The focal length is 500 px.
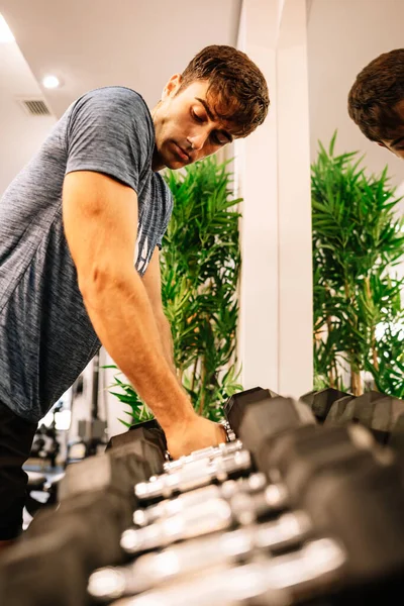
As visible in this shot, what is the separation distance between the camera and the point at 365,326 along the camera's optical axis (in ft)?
7.25

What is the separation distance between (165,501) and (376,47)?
3.41 m

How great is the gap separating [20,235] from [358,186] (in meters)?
1.77

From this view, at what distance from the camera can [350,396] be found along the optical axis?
694mm

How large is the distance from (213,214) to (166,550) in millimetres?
1951

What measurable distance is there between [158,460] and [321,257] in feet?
6.33

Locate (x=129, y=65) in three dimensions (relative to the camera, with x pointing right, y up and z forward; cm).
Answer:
(-47, 156, 327)

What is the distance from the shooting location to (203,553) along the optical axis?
262 mm

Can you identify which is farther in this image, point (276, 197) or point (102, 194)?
point (276, 197)

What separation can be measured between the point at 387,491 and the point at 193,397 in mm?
1970

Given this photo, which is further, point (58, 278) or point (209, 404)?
point (209, 404)

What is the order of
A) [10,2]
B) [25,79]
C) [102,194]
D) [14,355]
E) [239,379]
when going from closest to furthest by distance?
[102,194] < [14,355] < [239,379] < [10,2] < [25,79]

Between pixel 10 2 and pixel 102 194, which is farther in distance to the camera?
pixel 10 2

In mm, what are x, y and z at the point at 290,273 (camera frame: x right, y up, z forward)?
(362, 122, 2051)

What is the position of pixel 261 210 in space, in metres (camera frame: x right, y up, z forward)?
(0.25, 0.39, 2.10)

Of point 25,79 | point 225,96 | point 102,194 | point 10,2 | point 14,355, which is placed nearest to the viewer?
point 102,194

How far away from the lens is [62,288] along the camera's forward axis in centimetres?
96

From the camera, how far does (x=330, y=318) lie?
2406mm

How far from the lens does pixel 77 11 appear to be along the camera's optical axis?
2.80 m

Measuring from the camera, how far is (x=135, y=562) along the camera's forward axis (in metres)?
0.29

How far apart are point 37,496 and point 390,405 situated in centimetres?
442

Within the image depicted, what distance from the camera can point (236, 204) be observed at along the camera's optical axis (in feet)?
7.49

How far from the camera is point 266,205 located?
6.91 ft
